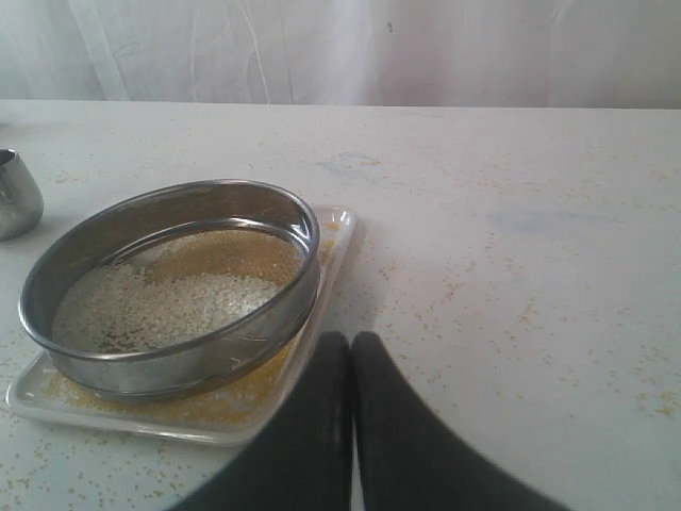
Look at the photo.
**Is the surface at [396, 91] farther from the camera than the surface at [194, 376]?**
Yes

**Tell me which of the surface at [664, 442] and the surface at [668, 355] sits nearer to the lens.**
The surface at [664, 442]

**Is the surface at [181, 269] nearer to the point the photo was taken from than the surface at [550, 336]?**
No

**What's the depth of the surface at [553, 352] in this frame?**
Approx. 13.0 inches

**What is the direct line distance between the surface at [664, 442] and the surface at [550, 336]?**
Approx. 3.4 inches

